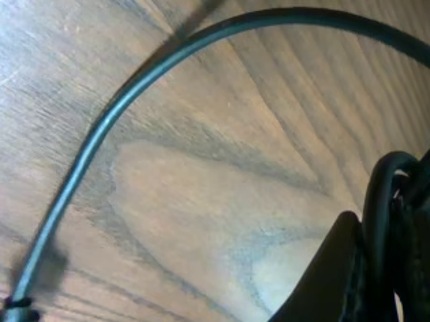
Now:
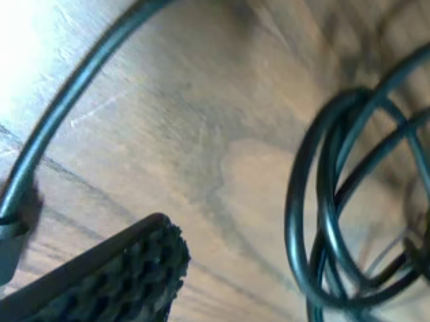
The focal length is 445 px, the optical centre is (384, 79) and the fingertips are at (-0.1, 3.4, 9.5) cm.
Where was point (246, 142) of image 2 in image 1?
[139, 144]
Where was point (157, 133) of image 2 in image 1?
[33, 135]
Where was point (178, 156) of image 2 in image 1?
[59, 159]
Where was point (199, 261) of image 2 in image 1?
[88, 270]
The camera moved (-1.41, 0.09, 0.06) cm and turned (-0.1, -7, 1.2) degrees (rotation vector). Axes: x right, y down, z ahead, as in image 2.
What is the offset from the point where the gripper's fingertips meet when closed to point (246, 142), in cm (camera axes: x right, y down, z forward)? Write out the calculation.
Match in image 1: (139, 144)
Lens distortion: small
Without the rotation = (139, 144) rotated by (0.1, 7, -1.2) degrees = (207, 144)
Disparity in x = 207 - 246 = -39 px
Pixels from centre = 207 - 384 = -177 px
Depth = (focal length * move right - pixels from centre * move ahead) / disparity = (445 * (-1.41) - (-177) * 0.06) / (-39) = (-627.45 - (-10.62)) / (-39) = -616.83 / (-39) = 15.8 cm
Right of the camera = (x - centre x) * depth / focal length = (246 - 384) * 15.8 / 445 = -4.9 cm
Down from the camera = (y - centre y) * depth / focal length = (142 - 79) * 15.8 / 445 = 2.2 cm
From the fingertips = (right, down, depth) - fingertips = (-4.9, 2.2, 15.8) - (-0.1, 3.4, 9.5) = (-4.8, -1.2, 6.3) cm
Between the fingers? no
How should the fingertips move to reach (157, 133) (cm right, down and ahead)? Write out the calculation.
Match in image 1: (33, 135)
Lens distortion: small
Without the rotation = (33, 135) rotated by (0.1, 7, -1.2) degrees = (115, 136)
Disparity in x = 115 - 157 = -42 px
Pixels from centre = 115 - 384 = -269 px
Depth = (focal length * move right - pixels from centre * move ahead) / disparity = (445 * (-1.41) - (-269) * 0.06) / (-42) = (-627.45 - (-16.14)) / (-42) = -611.31 / (-42) = 14.6 cm
Right of the camera = (x - centre x) * depth / focal length = (157 - 384) * 14.6 / 445 = -7.4 cm
Down from the camera = (y - centre y) * depth / focal length = (133 - 79) * 14.6 / 445 = 1.8 cm
From the fingertips = (right, down, depth) - fingertips = (-7.4, 1.8, 14.6) - (-0.1, 3.4, 9.5) = (-7.3, -1.6, 5.1) cm
Between the fingers? no
